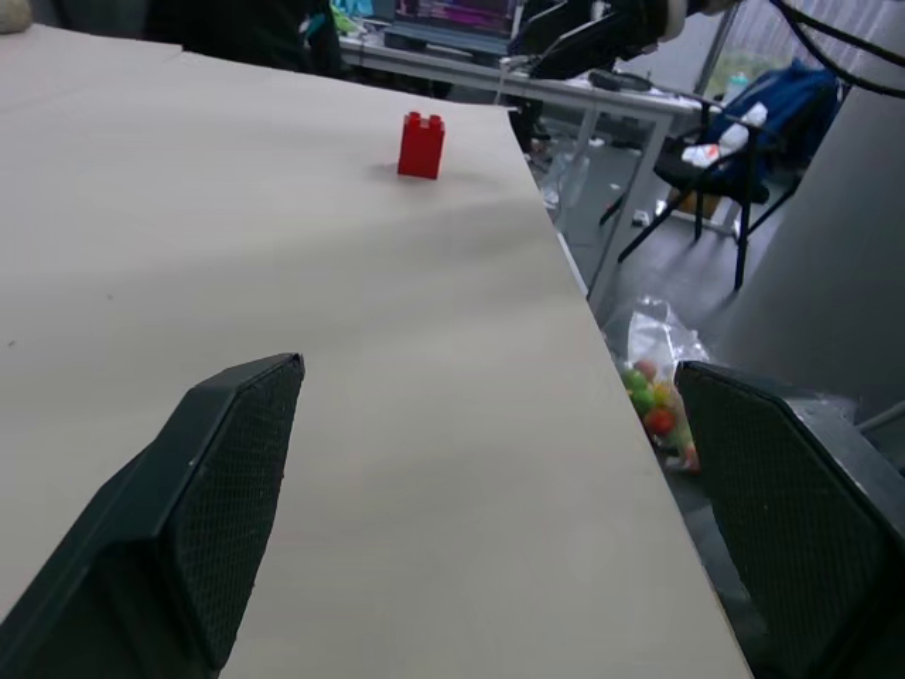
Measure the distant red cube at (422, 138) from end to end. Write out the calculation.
Physical size ~ 3.9 cm
Edge pixels: (417, 177), (426, 116)
Size in the image = sqrt((426 - 417)**2 + (177 - 116)**2) = 62 px
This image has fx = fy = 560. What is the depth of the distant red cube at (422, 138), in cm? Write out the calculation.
Depth = focal length * physical size / size in the image = 560 * 3.9 / 62 = 35.2 cm
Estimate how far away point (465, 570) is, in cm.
14.1
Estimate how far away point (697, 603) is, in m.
0.15
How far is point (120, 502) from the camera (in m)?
0.06
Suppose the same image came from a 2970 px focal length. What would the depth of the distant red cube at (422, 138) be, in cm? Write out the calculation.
Depth = focal length * physical size / size in the image = 2970 * 3.9 / 62 = 186.8 cm
